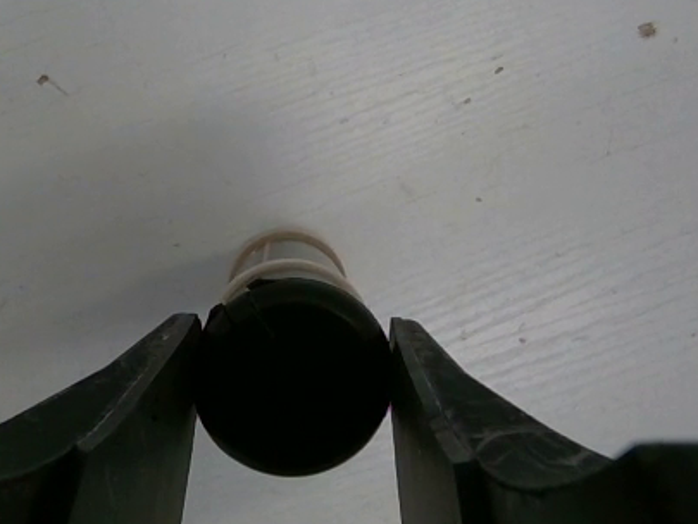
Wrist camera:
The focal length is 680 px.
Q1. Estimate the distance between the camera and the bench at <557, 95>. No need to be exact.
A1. Around 24 centimeters

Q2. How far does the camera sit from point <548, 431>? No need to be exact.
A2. Around 9 centimeters

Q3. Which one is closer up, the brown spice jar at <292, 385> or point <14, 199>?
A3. The brown spice jar at <292, 385>

